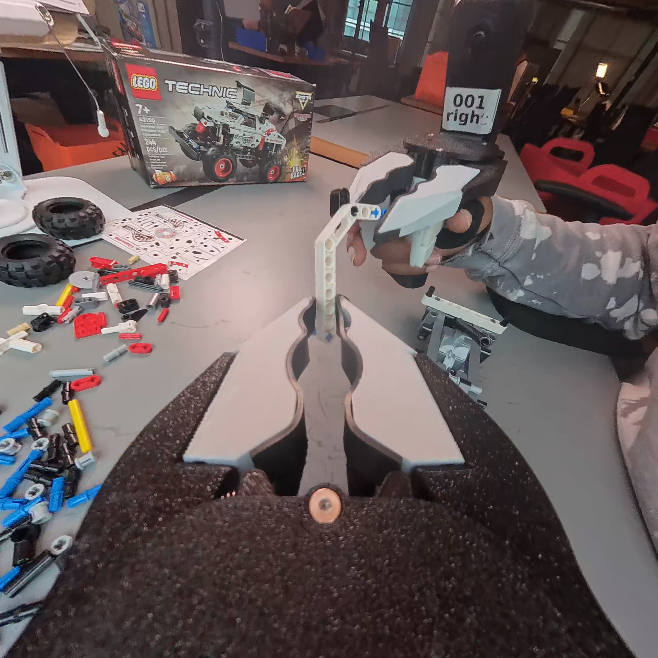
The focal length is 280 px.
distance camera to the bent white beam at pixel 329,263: 14 cm.
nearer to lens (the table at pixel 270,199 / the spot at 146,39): The table at pixel 270,199.
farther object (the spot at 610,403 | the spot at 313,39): The spot at 313,39.
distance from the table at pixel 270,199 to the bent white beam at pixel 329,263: 38 cm.
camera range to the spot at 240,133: 41 cm.
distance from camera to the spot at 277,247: 36 cm.
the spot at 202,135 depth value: 39 cm.
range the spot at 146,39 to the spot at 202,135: 201 cm.
